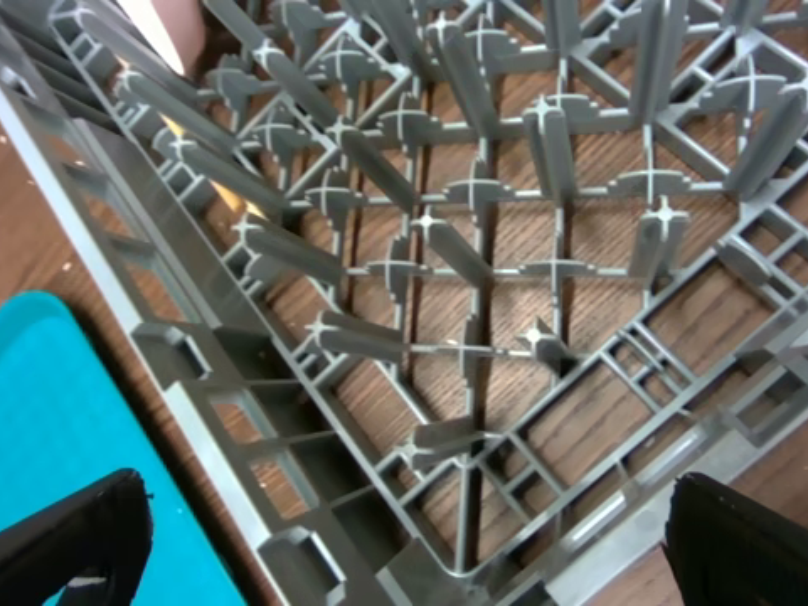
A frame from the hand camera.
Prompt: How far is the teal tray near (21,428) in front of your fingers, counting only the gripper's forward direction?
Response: 217 millimeters

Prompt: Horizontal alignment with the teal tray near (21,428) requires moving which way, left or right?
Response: left

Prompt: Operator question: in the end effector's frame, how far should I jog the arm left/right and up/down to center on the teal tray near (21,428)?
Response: left 258 millimeters and down 155 millimeters

